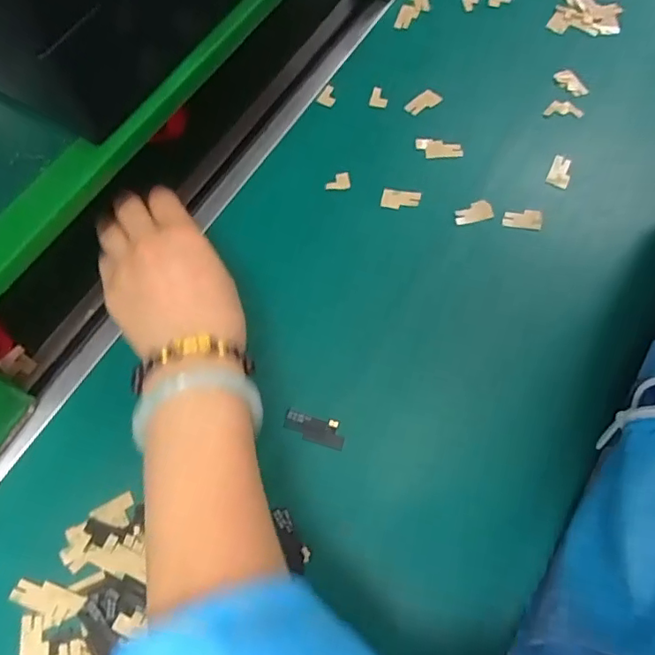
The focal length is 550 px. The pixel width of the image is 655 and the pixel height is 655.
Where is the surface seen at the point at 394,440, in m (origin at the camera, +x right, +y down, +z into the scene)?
(0.044, 0.073, 0.346)

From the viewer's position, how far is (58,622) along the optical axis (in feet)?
0.985

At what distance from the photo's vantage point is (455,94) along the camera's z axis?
442mm

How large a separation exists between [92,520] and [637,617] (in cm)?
29.3

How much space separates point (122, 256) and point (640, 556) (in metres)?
0.309

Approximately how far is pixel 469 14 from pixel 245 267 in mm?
306

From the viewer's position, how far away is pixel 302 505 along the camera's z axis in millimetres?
325

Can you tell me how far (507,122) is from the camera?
0.433 m

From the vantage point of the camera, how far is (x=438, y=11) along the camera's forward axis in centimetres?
47.9

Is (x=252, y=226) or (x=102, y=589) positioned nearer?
(x=102, y=589)

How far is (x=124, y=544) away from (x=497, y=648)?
21.7 centimetres

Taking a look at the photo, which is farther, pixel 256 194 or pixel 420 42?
pixel 420 42

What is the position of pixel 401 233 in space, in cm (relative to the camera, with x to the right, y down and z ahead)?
(5.5, -6.7, 39.7)

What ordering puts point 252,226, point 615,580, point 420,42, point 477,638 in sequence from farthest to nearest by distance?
point 420,42
point 252,226
point 477,638
point 615,580

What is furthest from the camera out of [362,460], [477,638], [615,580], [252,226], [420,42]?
[420,42]

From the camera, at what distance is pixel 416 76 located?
0.451m

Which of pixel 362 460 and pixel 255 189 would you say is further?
pixel 255 189

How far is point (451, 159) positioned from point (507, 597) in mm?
304

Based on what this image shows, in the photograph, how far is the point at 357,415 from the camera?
0.352 metres

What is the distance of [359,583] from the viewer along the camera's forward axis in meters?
0.302

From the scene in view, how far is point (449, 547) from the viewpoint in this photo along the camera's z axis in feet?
1.028

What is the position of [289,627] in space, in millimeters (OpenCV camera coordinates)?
(-13, 111, 196)

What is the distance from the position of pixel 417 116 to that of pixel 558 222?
13.7cm
